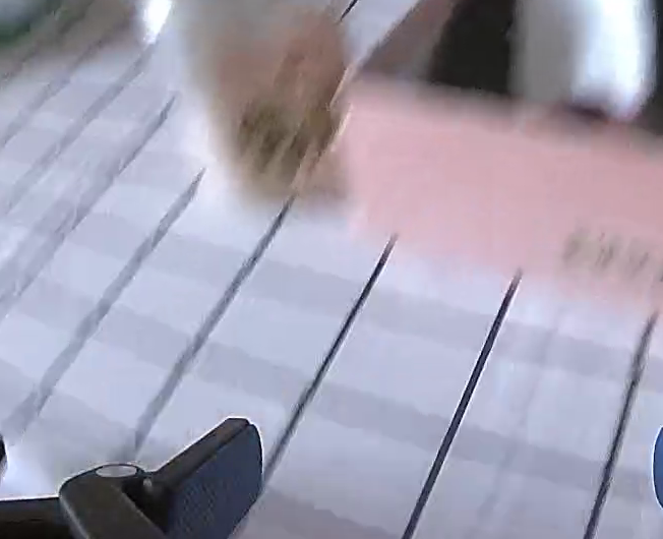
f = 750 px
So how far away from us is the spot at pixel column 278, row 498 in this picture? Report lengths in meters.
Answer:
The depth is 0.21 m.
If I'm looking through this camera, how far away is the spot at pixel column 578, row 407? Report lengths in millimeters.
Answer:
210 mm.
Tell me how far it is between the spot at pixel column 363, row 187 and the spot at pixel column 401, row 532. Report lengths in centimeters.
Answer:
Close to 11 cm.
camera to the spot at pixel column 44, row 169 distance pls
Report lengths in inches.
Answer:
14 in, roughly.
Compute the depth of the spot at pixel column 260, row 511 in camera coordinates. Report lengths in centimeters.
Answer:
It's about 21 cm away.
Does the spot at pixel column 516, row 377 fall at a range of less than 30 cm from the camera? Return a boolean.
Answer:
True
